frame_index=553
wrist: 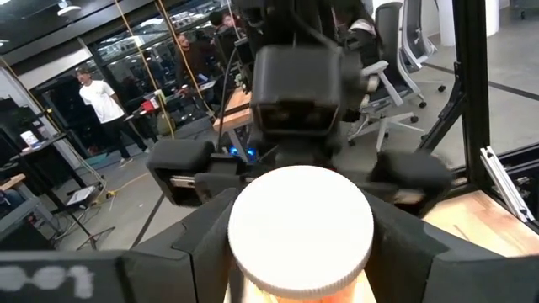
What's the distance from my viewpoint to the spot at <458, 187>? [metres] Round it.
0.6 meters
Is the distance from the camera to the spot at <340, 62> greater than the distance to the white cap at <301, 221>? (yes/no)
yes
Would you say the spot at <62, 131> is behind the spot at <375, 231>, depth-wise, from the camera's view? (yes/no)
yes
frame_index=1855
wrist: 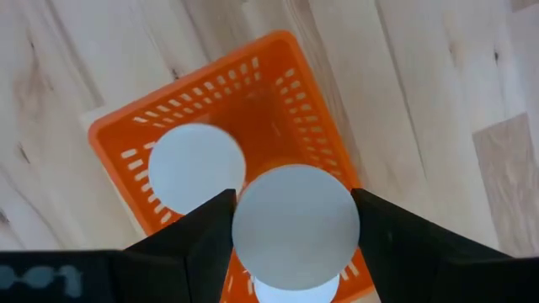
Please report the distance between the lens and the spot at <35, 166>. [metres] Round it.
0.2 meters
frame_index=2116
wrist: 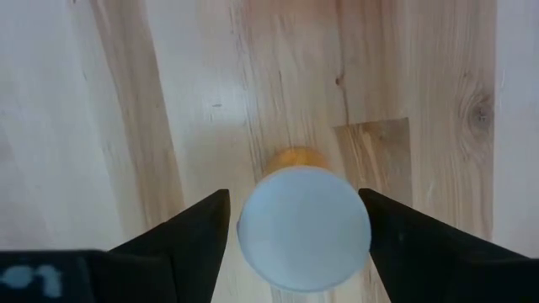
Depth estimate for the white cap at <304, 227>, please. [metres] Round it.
0.1 meters
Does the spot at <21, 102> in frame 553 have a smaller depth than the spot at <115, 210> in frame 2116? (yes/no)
no
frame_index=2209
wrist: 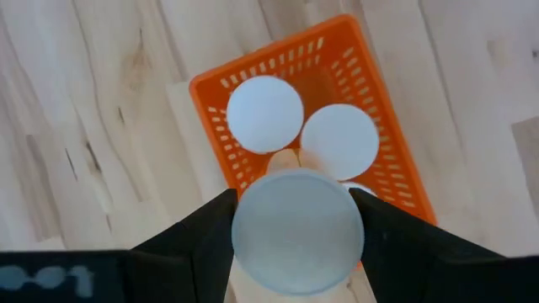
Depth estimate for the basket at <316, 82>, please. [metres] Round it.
0.2 meters
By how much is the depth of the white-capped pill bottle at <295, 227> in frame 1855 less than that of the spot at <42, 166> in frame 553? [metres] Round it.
3.7 meters
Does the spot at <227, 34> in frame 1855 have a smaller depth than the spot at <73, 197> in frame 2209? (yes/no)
yes
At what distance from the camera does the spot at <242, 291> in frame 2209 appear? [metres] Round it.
0.2 meters
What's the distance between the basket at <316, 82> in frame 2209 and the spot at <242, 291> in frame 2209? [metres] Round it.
0.2 meters
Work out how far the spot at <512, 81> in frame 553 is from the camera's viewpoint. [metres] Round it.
2.7 meters
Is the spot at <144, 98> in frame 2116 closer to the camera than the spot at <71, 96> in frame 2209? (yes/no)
yes
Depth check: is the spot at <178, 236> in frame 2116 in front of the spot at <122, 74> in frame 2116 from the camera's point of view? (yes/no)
yes
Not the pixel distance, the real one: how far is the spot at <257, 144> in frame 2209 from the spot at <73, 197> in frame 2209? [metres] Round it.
0.2 meters
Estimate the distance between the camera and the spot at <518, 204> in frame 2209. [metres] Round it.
0.2 meters
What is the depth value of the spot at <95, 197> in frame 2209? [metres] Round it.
0.2 meters
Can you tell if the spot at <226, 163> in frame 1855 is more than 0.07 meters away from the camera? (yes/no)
yes
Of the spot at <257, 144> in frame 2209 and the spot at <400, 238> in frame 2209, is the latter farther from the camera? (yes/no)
no
